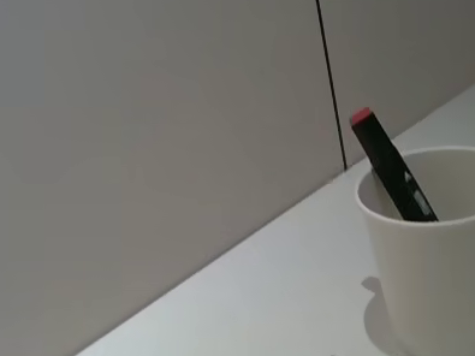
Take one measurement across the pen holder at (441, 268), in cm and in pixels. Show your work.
Physical size ≈ 12.6 cm
Opposite edges: (407, 351), (449, 147)
Size in the image = √((449 - 407)² + (351 - 147)²) = 208 px
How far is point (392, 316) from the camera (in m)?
0.294
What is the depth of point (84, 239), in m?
0.364
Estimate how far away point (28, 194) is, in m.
0.328
